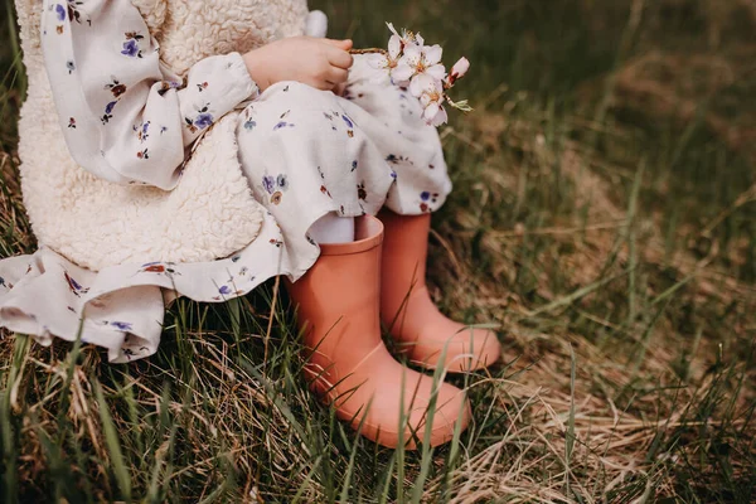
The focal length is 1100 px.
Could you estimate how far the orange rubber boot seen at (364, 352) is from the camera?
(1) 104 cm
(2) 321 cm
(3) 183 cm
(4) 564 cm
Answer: 1
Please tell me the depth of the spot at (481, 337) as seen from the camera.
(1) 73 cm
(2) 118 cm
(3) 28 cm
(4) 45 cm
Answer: 2
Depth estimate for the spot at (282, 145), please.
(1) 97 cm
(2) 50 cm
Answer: 1
